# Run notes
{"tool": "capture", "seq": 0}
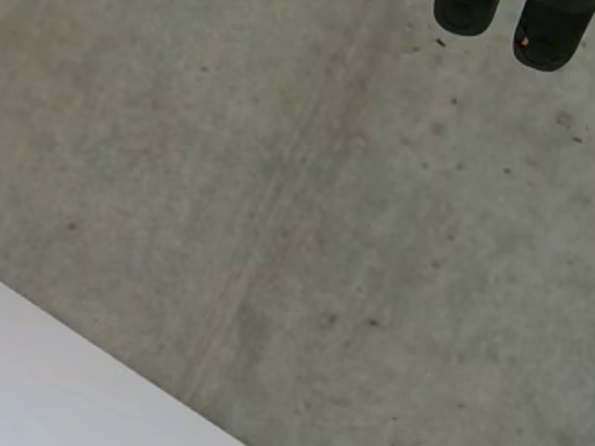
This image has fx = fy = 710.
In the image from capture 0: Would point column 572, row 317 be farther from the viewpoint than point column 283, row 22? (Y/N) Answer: N.
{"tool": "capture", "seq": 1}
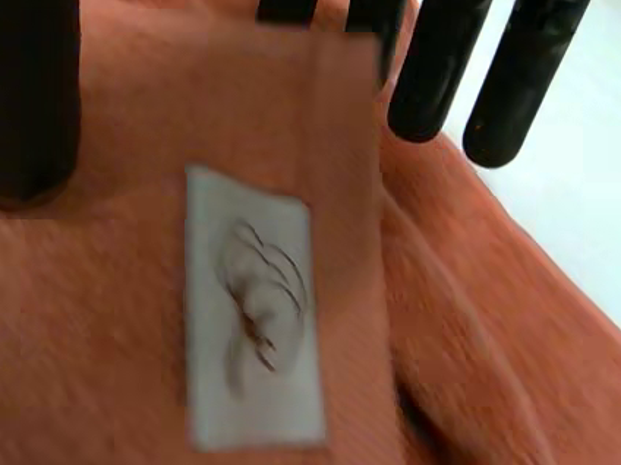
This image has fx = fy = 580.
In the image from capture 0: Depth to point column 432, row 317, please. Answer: Roughly 64.8 cm.
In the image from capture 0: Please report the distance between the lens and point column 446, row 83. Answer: Roughly 65.5 cm.
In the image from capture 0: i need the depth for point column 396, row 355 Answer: Roughly 65.7 cm.
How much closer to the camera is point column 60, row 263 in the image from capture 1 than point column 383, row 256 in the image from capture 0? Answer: 54.0 cm.
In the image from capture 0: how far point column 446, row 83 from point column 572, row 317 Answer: Roughly 23.2 cm.
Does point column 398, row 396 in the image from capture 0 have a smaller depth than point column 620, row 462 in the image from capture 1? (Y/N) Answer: N.
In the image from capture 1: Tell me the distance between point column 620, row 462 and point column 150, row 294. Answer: Roughly 15.4 cm.
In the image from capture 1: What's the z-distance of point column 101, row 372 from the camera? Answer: Roughly 11.6 cm.
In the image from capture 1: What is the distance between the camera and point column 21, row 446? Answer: Roughly 10.3 cm.
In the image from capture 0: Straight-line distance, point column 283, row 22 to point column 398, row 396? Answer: Roughly 37.8 cm.
